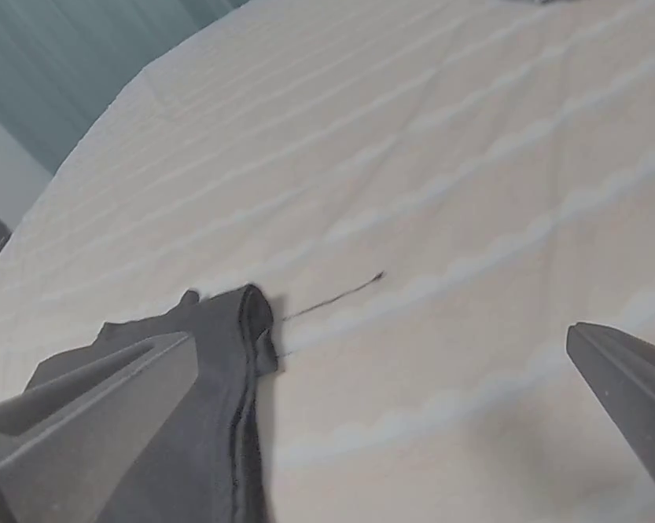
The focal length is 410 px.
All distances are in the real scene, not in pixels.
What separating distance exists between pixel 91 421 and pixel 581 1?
0.471 metres

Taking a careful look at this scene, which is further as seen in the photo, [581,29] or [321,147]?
[321,147]

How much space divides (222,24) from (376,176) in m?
1.099

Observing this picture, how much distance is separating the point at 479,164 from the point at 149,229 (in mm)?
412

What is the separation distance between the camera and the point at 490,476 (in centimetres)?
18.3

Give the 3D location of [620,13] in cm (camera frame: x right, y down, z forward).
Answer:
(27.1, -21.0, 26.6)

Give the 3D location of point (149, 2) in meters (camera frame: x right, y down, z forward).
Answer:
(-0.808, -1.050, 1.444)

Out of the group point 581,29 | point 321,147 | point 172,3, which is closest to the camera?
point 581,29

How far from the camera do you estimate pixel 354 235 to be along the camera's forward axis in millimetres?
314

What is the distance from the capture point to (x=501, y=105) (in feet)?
0.975

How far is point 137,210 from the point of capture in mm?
563

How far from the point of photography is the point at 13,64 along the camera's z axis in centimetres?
168.3

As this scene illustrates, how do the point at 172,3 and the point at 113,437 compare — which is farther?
the point at 172,3

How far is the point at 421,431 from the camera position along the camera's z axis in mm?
213

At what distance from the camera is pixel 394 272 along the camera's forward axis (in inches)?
10.86

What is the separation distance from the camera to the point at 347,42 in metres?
0.529

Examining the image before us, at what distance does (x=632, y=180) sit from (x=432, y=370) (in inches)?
6.46

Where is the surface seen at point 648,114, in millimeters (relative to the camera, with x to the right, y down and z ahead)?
(219, -87, 214)

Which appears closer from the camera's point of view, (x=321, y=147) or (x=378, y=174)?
(x=378, y=174)

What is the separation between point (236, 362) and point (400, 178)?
18.3 cm

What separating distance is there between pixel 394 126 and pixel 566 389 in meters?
0.265

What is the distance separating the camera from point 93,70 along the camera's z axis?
5.615 feet

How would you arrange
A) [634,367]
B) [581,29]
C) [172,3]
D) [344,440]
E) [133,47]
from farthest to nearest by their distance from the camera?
[133,47] → [172,3] → [581,29] → [344,440] → [634,367]
